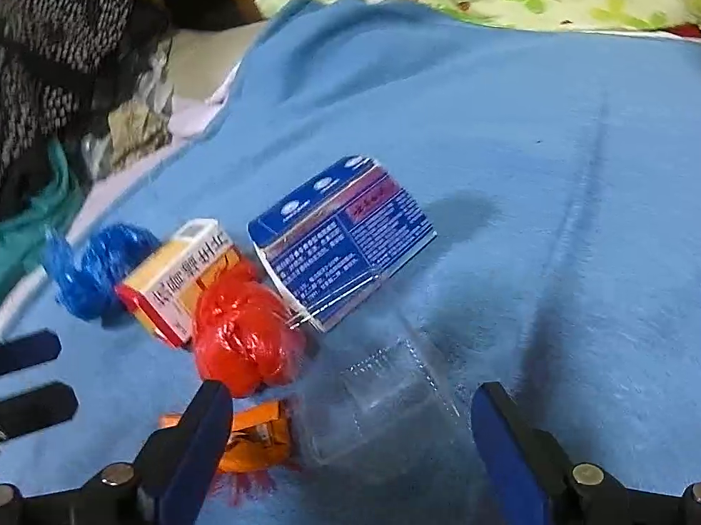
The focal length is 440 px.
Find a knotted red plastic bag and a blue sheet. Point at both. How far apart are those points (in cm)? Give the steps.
Knotted red plastic bag: at (247, 344), depth ≈ 19.2 cm
Blue sheet: at (644, 257), depth ≈ 18.9 cm
Offset in the image plane ≈ 20.3 cm
Depth offset = 19.2 - 18.9 = 0.3 cm
Straight-line distance = √(offset in the image plane² + depth offset²) = √(20.3² + 0.3²) = 20.3 cm
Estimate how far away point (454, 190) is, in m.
0.289
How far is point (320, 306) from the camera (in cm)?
23.0
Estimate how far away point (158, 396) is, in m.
0.254
